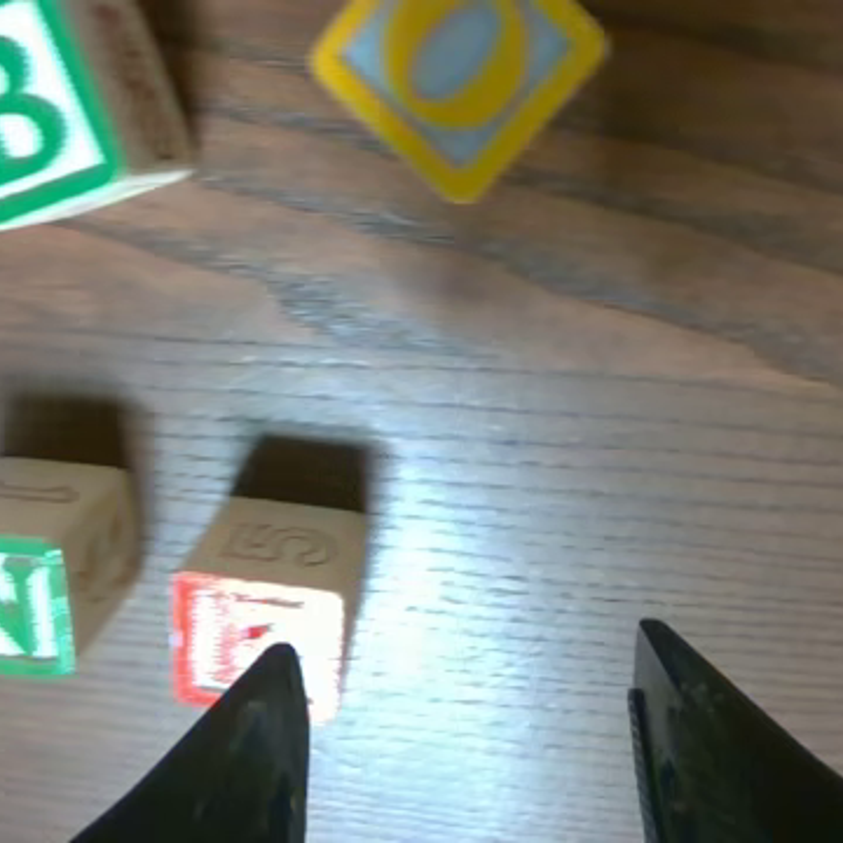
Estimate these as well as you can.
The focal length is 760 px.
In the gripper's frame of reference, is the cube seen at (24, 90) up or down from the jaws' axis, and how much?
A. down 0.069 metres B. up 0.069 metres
B
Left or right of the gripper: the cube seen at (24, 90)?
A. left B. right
A
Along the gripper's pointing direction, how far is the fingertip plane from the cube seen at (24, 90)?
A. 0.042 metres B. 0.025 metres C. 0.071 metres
A
